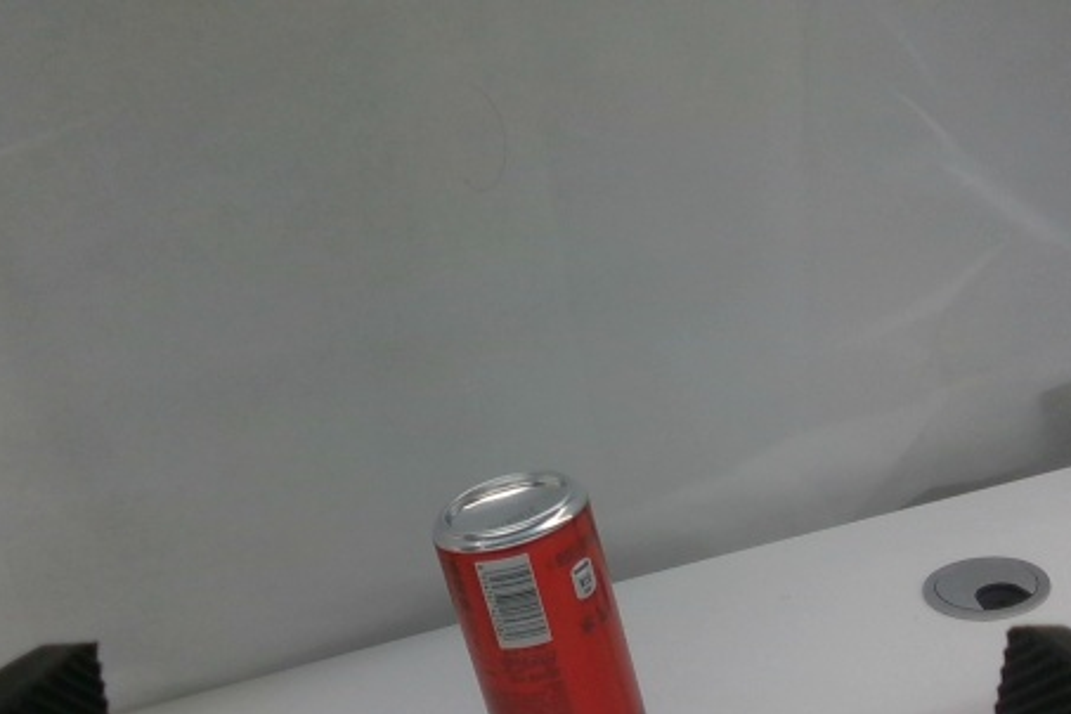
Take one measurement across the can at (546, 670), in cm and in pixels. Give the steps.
True span ≈ 5.0 cm
Edge pixels: (483, 689), (627, 648)
Apparent span = √((627 − 483)² + (689 − 648)²) = 150 px
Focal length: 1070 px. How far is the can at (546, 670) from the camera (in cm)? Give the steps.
Distance = focal length × true span ÷ apparent span = 1070 × 5.0 ÷ 150 = 35.7 cm
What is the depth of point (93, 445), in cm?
57.0
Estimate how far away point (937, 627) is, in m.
0.477
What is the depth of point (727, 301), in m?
0.588
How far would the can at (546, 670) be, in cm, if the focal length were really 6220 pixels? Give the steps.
Distance = focal length × true span ÷ apparent span = 6220 × 5.0 ÷ 150 = 207.3 cm
